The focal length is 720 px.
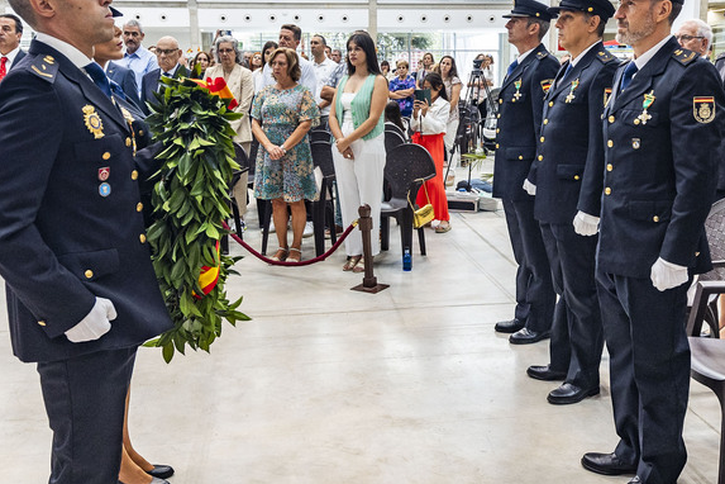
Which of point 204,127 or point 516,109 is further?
point 516,109

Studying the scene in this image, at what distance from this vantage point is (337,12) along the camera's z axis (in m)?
19.8

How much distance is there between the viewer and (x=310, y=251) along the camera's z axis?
7.04 meters

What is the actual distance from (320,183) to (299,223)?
54cm

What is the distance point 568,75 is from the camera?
3584 millimetres

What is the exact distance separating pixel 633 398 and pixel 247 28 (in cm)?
1905

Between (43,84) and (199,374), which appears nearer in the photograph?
(43,84)

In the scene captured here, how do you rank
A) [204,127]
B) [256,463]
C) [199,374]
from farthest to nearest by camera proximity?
[199,374] → [256,463] → [204,127]

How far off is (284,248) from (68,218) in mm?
4553

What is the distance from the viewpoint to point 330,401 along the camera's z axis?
3.82m

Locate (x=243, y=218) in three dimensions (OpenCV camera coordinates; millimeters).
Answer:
(-1426, -300, 8680)

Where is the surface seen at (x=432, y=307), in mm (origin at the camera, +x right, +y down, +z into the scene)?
(510, 464, 5261)

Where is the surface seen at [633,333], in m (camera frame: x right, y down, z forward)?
(1.06, 0.35, 2.80)

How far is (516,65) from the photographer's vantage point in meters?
4.36

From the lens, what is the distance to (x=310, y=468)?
3198 millimetres

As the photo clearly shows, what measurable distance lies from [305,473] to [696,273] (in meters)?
1.80

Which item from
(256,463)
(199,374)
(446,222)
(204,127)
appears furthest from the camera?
(446,222)

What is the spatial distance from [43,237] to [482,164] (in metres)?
11.6

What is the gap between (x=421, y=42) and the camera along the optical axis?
2345 cm

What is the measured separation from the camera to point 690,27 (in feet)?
14.4

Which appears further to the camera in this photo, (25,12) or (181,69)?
(181,69)

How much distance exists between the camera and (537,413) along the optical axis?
3.64 metres

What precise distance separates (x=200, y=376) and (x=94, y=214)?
7.90 feet
